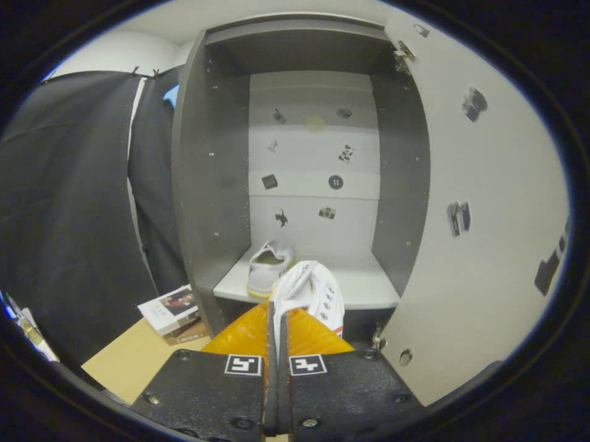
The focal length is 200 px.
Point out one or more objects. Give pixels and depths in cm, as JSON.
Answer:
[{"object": "grey shoe cabinet", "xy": [209, 183], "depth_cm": 31.7}]

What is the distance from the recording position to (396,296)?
326 millimetres

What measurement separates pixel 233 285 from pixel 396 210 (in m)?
0.372

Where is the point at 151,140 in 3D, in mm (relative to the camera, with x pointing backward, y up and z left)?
(-699, 453, 658)

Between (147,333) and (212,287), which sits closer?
(212,287)

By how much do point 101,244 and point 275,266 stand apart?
0.862 metres

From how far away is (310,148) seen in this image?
480 millimetres

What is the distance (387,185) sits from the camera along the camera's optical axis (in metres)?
0.426

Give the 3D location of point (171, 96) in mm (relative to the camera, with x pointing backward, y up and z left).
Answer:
(-640, 698, 558)

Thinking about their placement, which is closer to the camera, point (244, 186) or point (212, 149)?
point (212, 149)

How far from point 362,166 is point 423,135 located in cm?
23.9

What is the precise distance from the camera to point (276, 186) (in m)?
0.513

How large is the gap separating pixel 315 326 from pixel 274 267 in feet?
0.810

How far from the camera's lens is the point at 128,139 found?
67.1 cm

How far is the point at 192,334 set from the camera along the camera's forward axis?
1.662ft

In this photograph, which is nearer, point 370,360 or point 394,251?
point 370,360

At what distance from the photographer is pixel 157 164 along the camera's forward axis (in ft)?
2.392

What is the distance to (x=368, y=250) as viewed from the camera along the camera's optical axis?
0.533 m
